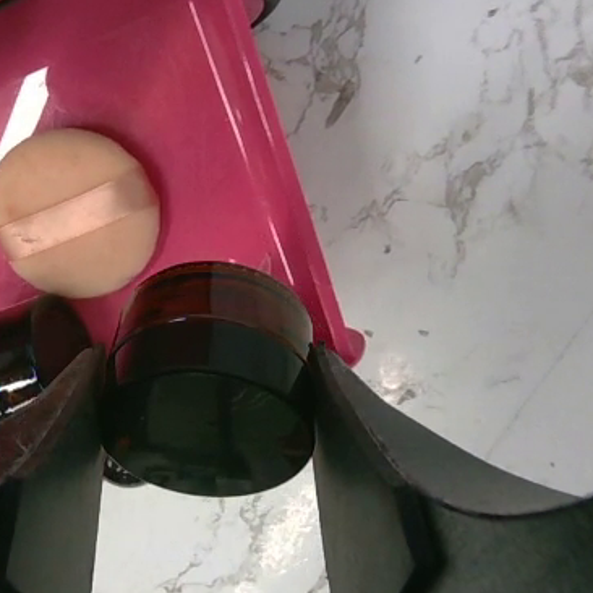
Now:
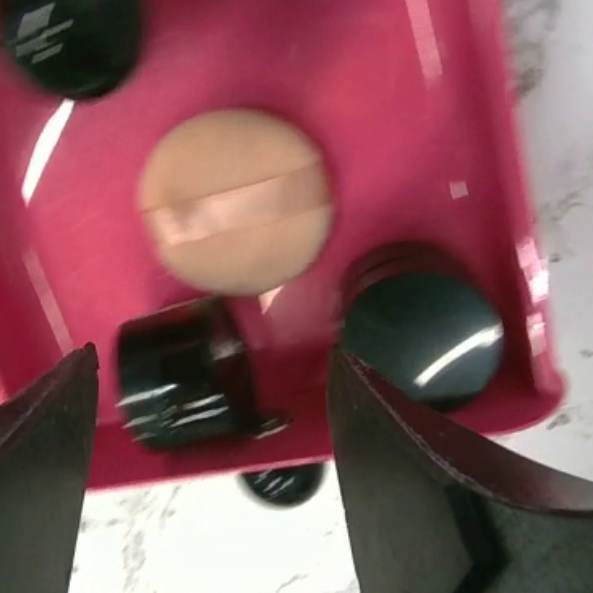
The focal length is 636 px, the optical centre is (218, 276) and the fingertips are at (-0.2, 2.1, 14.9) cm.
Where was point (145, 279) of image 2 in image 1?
out of view
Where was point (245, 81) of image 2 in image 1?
[67, 106]
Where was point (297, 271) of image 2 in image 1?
[138, 268]
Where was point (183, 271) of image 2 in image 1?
[37, 279]
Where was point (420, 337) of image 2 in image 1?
[238, 319]
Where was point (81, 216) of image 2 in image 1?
out of view
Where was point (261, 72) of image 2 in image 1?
[79, 97]
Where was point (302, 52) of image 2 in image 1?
[110, 79]
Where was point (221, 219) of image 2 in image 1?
[58, 229]
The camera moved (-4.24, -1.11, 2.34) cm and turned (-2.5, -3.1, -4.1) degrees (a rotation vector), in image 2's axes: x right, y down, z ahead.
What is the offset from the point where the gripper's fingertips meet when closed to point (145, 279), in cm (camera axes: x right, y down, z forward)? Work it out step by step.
In image 1: out of view, so can't triangulate
Depth by eye ~ 21.8 cm
Right of the camera = (x - centre x) * depth / focal length = (145 - 218) * 21.8 / 636 = -2.5 cm
Down from the camera = (y - centre y) * depth / focal length = (279 - 276) * 21.8 / 636 = 0.1 cm
From the fingertips = (right, down, depth) - fingertips = (-2.5, 0.1, 21.8) - (-0.2, 2.1, 14.9) = (-2.3, -2.0, 6.9) cm
Between the fingers? no
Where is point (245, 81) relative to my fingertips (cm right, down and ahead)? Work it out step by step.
In image 1: (67, 106)
Lens distortion: small
Without the rotation = (67, 106) rotated by (2.5, 3.1, 4.1) degrees = (115, 69)
Disparity in x = 115 - 245 = -130 px
Pixels from centre = 115 - 218 = -103 px
Depth = (focal length * move right - pixels from centre * move ahead) / disparity = (636 * (-4.24) - (-103) * 2.34) / (-130) = (-2696.64 - (-241.02)) / (-130) = -2455.62 / (-130) = 18.9 cm
Right of the camera = (x - centre x) * depth / focal length = (245 - 218) * 18.9 / 636 = 0.8 cm
Down from the camera = (y - centre y) * depth / focal length = (81 - 276) * 18.9 / 636 = -5.8 cm
From the fingertips = (right, down, depth) - fingertips = (0.8, -5.8, 18.9) - (-0.2, 2.1, 14.9) = (1.0, -7.9, 4.0) cm
Between the fingers? no
